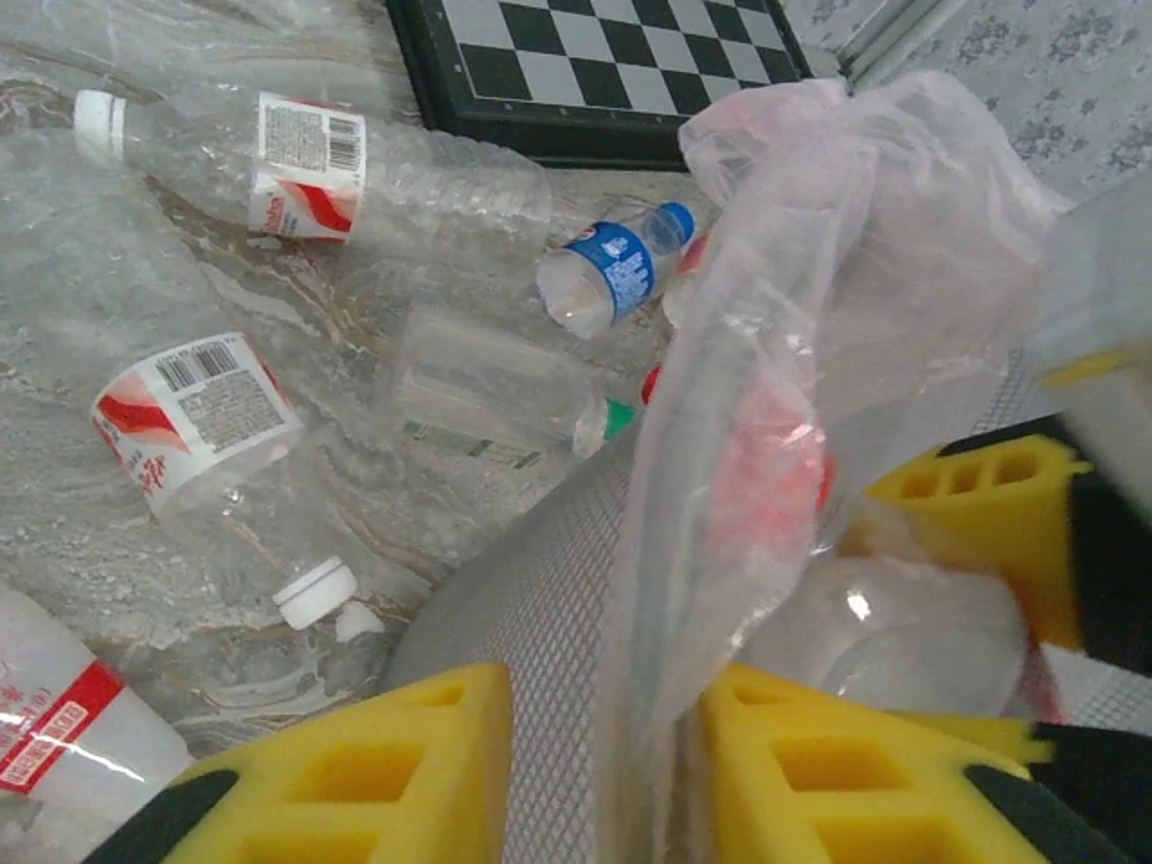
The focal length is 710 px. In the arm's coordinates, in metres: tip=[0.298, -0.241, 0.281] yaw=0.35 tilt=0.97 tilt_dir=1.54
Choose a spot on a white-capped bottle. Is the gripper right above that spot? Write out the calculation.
White-capped bottle: pixel (270, 162)
Where the gripper would land: (594, 698)
Error right in the image ≈ -0.064 m
Error up in the image ≈ 0.241 m
Image right, in the arm's axes = (cos(yaw), sin(yaw)) = (cos(0.35), sin(0.35)) = (0.939, 0.343)
Image up, in the arm's axes = (-sin(yaw), cos(yaw)) = (-0.343, 0.939)
Move = error right × image right + error up × image up = -0.064 × (0.939, 0.343) + 0.241 × (-0.343, 0.939) = (-0.143, 0.204) m
New position = tip + move = (0.298, -0.241) + (-0.143, 0.204) = (0.155, -0.037) m
Length of the move = √((-0.143)² + 0.204²) = 0.249 m
Lined up (within 0.02 m)? 0.249 ≥ 0.02, so no
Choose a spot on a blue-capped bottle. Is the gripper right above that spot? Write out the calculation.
Blue-capped bottle: pixel (621, 260)
Where the gripper would land: (594, 698)
Error right in the image ≈ 0.123 m
Error up in the image ≈ 0.251 m
Image right, in the arm's axes = (cos(yaw), sin(yaw)) = (cos(0.35), sin(0.35)) = (0.939, 0.343)
Image up, in the arm's axes = (-sin(yaw), cos(yaw)) = (-0.343, 0.939)
Move = error right × image right + error up × image up = 0.123 × (0.939, 0.343) + 0.251 × (-0.343, 0.939) = (0.029, 0.278) m
New position = tip + move = (0.298, -0.241) + (0.029, 0.278) = (0.327, 0.037) m
Length of the move = √(0.029² + 0.278²) = 0.280 m
Lined up (within 0.02 m)? 0.280 ≥ 0.02, so no
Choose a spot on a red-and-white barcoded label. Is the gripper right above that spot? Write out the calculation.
Red-and-white barcoded label: pixel (310, 171)
Where the gripper would land: (594, 698)
Error right in the image ≈ -0.047 m
Error up in the image ≈ 0.243 m
Image right, in the arm's axes = (cos(yaw), sin(yaw)) = (cos(0.35), sin(0.35)) = (0.939, 0.343)
Image up, in the arm's axes = (-sin(yaw), cos(yaw)) = (-0.343, 0.939)
Move = error right × image right + error up × image up = -0.047 × (0.939, 0.343) + 0.243 × (-0.343, 0.939) = (-0.127, 0.212) m
New position = tip + move = (0.298, -0.241) + (-0.127, 0.212) = (0.171, -0.029) m
Length of the move = √((-0.127)² + 0.212²) = 0.247 m
Lined up (within 0.02 m)? 0.247 ≥ 0.02, so no
